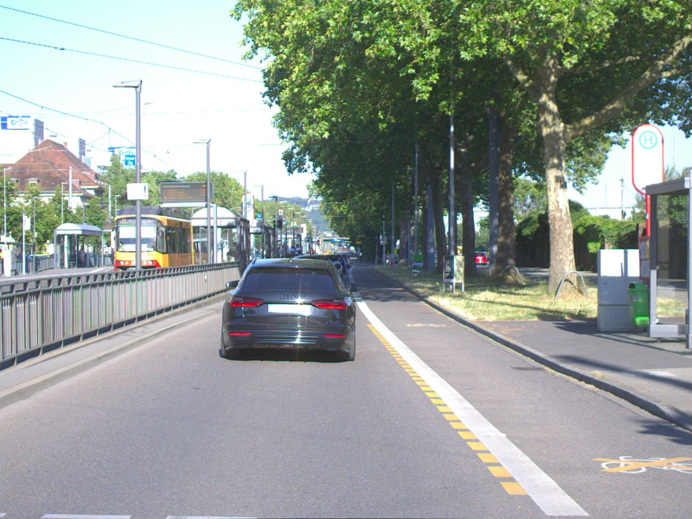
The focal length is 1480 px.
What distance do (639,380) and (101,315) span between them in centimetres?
864

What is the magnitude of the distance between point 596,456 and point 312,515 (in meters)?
3.54

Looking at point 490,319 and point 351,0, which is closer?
point 490,319

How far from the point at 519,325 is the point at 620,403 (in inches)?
538

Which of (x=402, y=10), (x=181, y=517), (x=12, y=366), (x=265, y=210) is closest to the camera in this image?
(x=181, y=517)

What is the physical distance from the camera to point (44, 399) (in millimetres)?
14536

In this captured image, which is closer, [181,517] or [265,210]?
[181,517]

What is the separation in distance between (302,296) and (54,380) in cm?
460

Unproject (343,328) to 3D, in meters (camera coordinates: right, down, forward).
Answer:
(-0.03, 0.91, 19.47)

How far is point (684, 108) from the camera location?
53.0 meters

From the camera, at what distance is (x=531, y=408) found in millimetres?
14845

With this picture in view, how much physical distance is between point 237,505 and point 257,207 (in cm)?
5567

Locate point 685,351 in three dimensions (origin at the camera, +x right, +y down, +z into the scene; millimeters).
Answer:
(4824, 1303, 21103)

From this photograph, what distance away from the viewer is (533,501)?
9.12 metres

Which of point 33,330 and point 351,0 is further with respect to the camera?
point 351,0

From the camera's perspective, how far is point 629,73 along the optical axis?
143 feet

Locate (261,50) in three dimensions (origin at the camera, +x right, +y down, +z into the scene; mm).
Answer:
(-2599, -6334, 45226)

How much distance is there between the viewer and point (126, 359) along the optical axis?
19990mm

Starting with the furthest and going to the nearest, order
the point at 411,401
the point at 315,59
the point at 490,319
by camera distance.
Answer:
the point at 315,59 > the point at 490,319 > the point at 411,401

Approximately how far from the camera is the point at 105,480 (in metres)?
9.67

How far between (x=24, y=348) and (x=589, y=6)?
18040 millimetres

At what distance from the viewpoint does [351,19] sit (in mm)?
34710

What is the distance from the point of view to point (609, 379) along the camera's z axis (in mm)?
17535
